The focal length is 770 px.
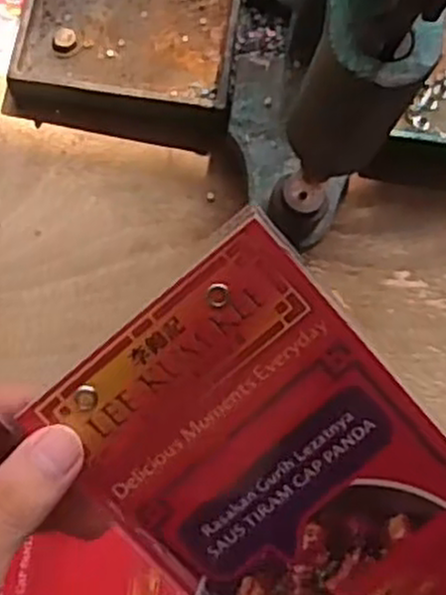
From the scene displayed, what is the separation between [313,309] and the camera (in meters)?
0.26

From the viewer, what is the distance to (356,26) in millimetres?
262

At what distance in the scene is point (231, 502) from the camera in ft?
0.93

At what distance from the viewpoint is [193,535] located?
0.28 meters

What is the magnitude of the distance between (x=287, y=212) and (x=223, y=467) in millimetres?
165

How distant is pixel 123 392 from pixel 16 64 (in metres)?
0.26

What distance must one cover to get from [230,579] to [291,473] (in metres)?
0.04

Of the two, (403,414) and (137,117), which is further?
(137,117)

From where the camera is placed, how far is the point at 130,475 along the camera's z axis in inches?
10.80

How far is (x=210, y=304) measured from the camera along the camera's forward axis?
0.26 m

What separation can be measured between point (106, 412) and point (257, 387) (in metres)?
0.05

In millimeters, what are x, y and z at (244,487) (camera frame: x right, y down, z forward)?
(7, 66, 282)

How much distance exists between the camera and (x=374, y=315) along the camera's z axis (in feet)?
1.50

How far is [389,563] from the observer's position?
29.6 cm

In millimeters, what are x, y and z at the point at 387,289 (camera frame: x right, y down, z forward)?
(96, -6, 461)

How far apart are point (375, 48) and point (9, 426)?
0.18m

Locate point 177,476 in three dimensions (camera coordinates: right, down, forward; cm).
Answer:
(-1.6, 6.1, 27.7)

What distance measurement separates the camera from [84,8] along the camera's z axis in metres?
0.47

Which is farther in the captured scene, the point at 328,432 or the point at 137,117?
the point at 137,117

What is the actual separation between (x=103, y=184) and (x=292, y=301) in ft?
0.74
